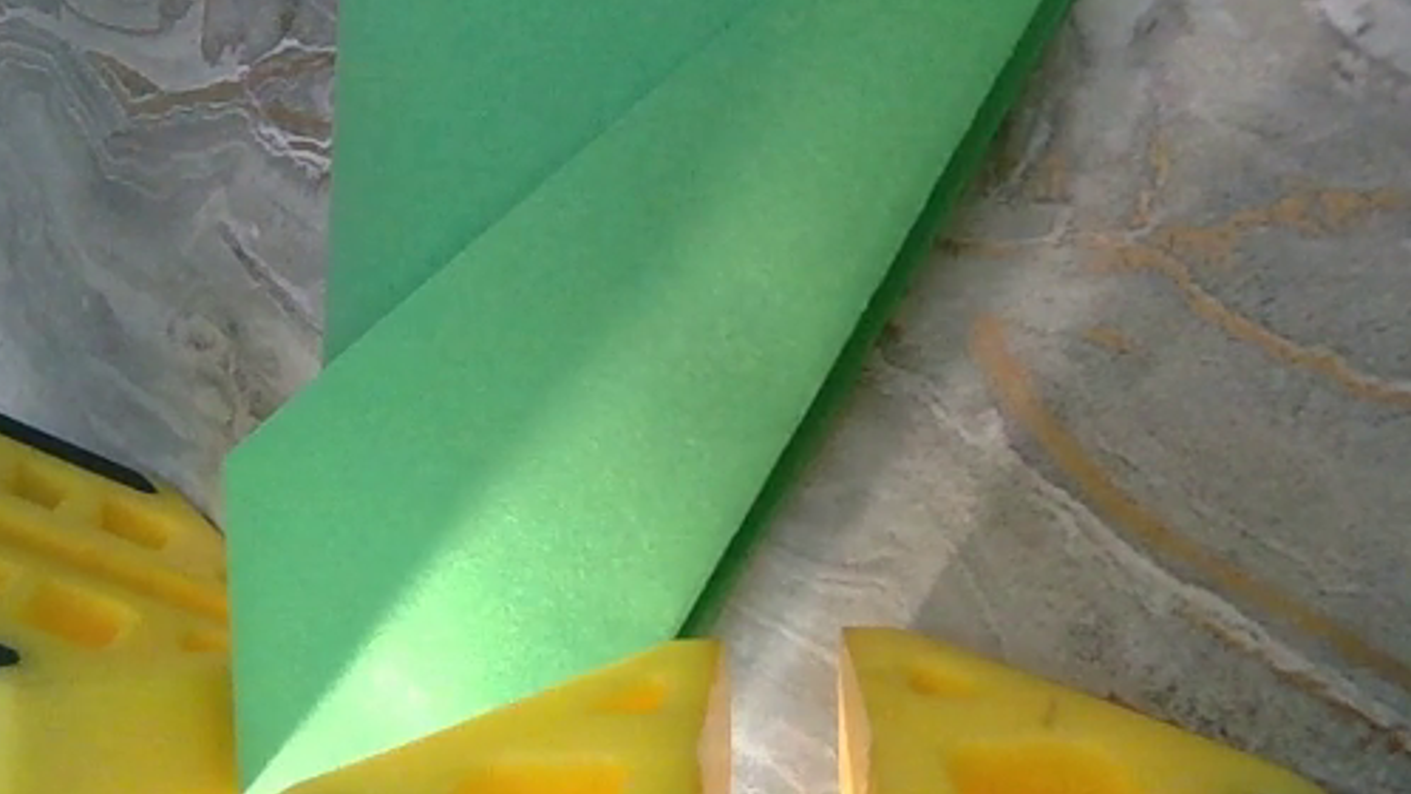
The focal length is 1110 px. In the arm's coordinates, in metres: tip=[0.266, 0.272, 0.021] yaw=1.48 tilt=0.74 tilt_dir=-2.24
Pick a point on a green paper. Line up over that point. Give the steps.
Green paper: pixel (508, 491)
Where the gripper would land: (821, 666)
Offset right in the image ~ -0.026 m
Offset up in the image ~ 0.015 m
Image right, in the arm's axes = (cos(yaw), sin(yaw)) = (cos(1.48), sin(1.48)) = (0.091, 0.996)
Image up, in the arm's axes = (-sin(yaw), cos(yaw)) = (-0.996, 0.091)
Move = offset right * image right + offset up * image up = -0.026 * (0.091, 0.996) + 0.015 * (-0.996, 0.091) = (-0.017, -0.025) m
Goal = tip + move = (0.266, 0.272) + (-0.017, -0.025) = (0.249, 0.247) m
Length of the move = sqrt((-0.017)**2 + (-0.025)**2) = 0.030 m
Lined up before the move (within 0.02 m)? 0.030 >= 0.02, so no
